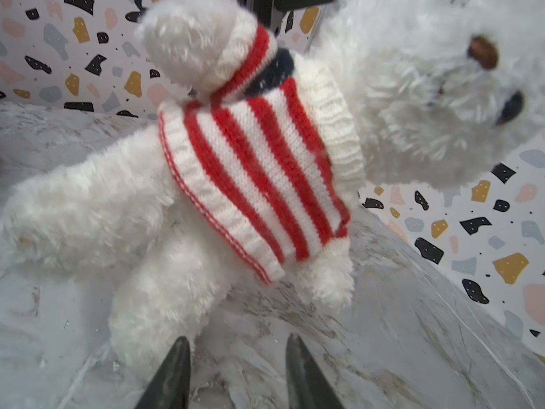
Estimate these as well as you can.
[request] Report the depth value at the spot at pixel (337,204).
1: 290 millimetres 2: 49 millimetres 3: 89 millimetres 4: 161 millimetres
[reply] 4
[request] Give the depth of the spot at pixel (326,195) relative to the camera.
1: 154 millimetres 2: 86 millimetres 3: 492 millimetres 4: 275 millimetres
[reply] 1
[request] How much is the distance from the spot at pixel (245,156) to the spot at pixel (541,52)?
1: 130 millimetres 2: 198 millimetres
[reply] 1
[request] What's the distance to the spot at pixel (207,209) from the camera position?
1: 136 millimetres 2: 308 millimetres 3: 463 millimetres 4: 205 millimetres
[reply] 1
[request] Depth-wise, which is further back, the spot at pixel (451,10) or the spot at pixel (365,251)?
1: the spot at pixel (451,10) 2: the spot at pixel (365,251)
[reply] 2
[request] the camera and the spot at pixel (541,52) less than 60 millimetres apart?
1: No 2: Yes
[reply] 1
[request] Checking: how far is the spot at pixel (245,156) from my camera right now?
1: 141 millimetres 2: 89 millimetres
[reply] 1
